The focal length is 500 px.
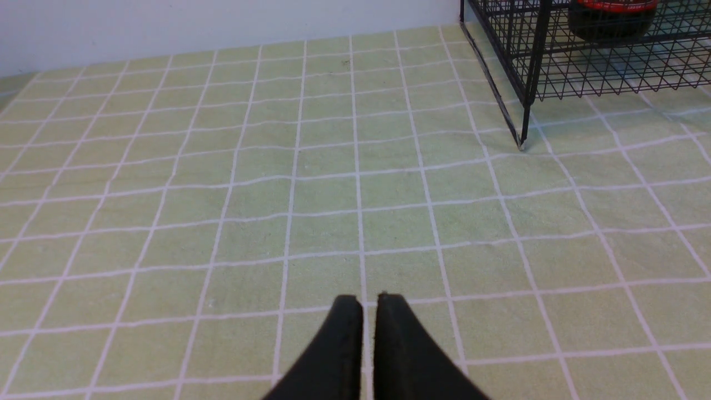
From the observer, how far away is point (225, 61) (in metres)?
0.525

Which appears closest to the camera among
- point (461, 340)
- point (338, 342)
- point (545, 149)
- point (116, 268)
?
point (338, 342)

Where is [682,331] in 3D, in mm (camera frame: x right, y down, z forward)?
(167, 65, 258)

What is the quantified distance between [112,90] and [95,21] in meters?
0.083

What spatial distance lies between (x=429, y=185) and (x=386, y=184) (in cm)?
3.0

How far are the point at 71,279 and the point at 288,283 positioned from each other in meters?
0.137

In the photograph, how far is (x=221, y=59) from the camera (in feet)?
1.740

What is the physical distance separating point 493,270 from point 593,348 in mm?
66

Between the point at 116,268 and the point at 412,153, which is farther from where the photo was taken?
the point at 412,153

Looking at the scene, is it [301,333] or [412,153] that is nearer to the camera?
[301,333]

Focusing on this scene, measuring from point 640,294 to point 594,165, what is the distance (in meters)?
0.114

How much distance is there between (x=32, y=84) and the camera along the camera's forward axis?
51.8 centimetres

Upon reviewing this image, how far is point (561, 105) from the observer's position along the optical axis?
0.418m

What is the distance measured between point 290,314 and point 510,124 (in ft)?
0.763

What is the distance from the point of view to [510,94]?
1.417 ft

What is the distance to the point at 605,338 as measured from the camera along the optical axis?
0.259m

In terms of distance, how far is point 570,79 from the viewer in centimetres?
44.0

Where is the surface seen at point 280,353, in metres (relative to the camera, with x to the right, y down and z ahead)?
(-0.041, 0.077, 0.265)

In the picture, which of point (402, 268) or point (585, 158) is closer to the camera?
point (402, 268)

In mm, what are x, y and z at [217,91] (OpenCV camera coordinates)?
(-134, -110, 480)

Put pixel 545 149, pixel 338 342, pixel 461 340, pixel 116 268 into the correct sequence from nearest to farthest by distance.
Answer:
1. pixel 338 342
2. pixel 461 340
3. pixel 116 268
4. pixel 545 149

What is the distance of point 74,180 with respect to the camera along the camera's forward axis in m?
0.389

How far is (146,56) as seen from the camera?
546mm
